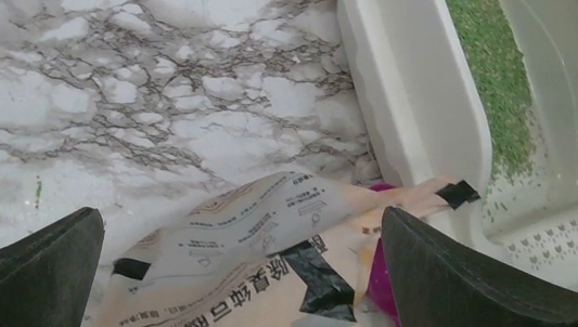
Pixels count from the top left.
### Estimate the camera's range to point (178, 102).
42.5 centimeters

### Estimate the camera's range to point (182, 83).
42.9 centimeters

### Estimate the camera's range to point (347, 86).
49.0 centimeters

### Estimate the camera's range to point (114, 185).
39.3 centimeters

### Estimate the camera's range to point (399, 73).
41.1 centimeters

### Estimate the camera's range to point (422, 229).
12.1 centimeters

